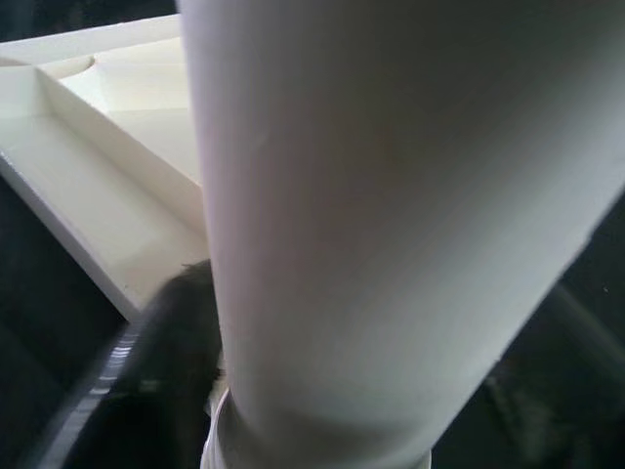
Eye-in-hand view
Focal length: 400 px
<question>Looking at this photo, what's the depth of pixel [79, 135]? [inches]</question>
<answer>10.1 in.</answer>
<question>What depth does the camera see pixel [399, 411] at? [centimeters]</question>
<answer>5.7 cm.</answer>
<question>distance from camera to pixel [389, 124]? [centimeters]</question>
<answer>4.2 cm.</answer>
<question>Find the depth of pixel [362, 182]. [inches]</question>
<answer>1.8 in.</answer>
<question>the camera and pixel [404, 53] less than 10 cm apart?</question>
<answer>Yes.</answer>
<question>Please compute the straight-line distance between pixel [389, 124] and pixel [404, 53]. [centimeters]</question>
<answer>0.7 cm.</answer>
